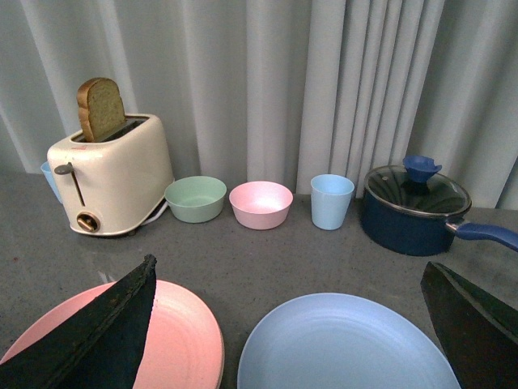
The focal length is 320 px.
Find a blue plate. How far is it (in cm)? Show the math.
Pixel: (348, 348)
Edge pixels: (247, 340), (430, 340)
Size in pixels = 430 - 247 = 183 px
True size ≈ 20.8 cm
Depth = focal length · true size / size in pixels = 320 · 20.8 / 183 = 36.4 cm
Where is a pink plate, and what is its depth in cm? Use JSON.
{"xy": [183, 332], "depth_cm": 38.0}
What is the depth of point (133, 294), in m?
0.082
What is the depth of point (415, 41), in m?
0.509
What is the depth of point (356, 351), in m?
0.373
